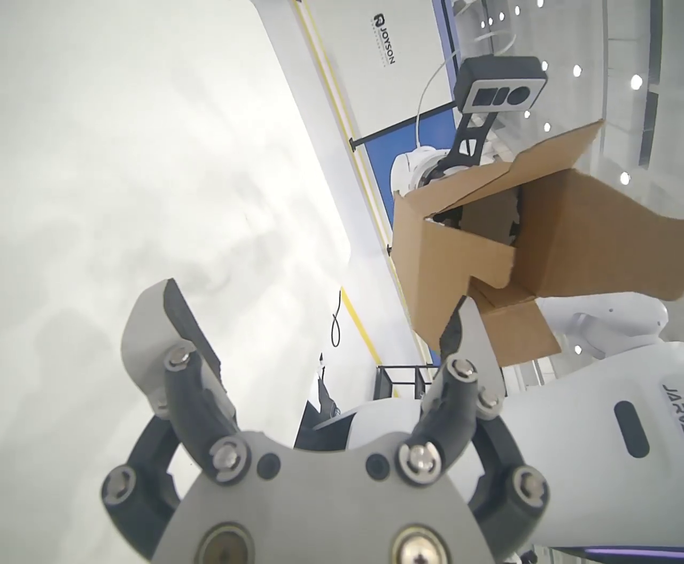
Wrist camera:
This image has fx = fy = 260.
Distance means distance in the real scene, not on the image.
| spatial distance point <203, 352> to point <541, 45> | 652 centimeters. |
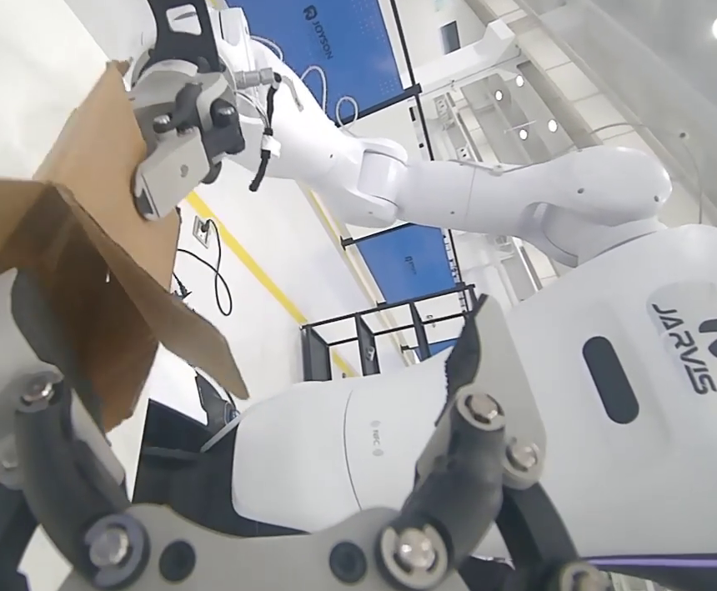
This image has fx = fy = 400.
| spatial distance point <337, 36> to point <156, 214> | 309 centimeters. |
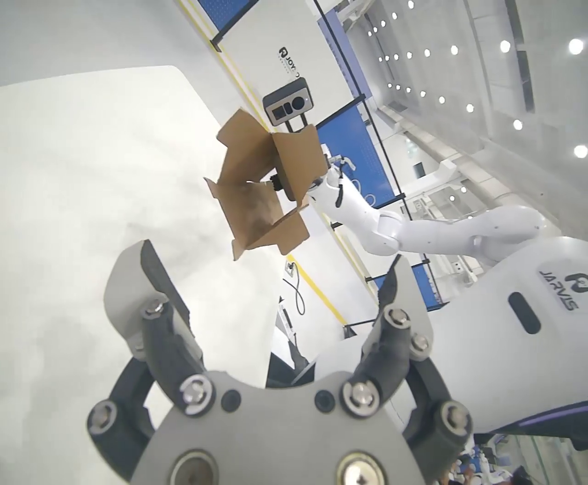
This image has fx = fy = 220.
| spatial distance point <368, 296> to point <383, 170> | 204 centimeters. |
